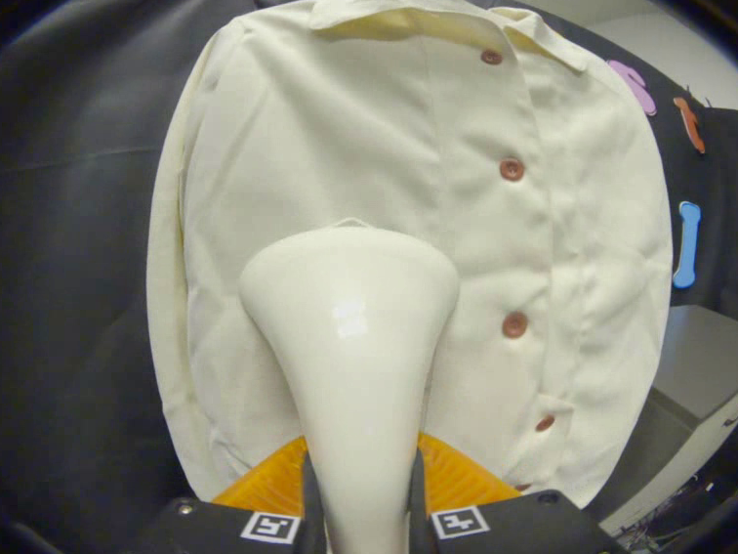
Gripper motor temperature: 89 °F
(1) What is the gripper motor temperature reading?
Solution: The gripper motor temperature is 89 °F.
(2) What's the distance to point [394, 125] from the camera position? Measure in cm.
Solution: 15.0 centimetres.
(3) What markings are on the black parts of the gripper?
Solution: They have square black-and-white printed markers on them.
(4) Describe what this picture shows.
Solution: A gripper with orange fingers holds a smooth white object that widens at its far end, in front of a cream shirt with reddish-brown buttons on a dark surface.
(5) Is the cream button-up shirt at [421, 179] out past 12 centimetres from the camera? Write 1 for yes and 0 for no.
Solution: 1
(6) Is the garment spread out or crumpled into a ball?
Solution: It is spread out with its front showing.
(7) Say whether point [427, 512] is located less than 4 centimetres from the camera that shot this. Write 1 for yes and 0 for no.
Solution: 0
